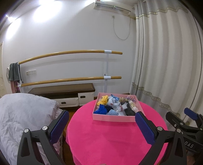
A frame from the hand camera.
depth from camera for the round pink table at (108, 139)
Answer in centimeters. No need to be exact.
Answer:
34 centimeters
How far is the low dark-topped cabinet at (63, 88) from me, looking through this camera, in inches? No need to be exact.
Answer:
70 inches
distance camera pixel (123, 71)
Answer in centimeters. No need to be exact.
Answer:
211 centimeters
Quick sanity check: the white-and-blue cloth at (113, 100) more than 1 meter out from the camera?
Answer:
No
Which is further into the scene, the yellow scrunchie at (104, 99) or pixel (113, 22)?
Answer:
Pixel (113, 22)
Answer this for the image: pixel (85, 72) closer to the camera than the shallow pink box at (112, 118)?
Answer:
No
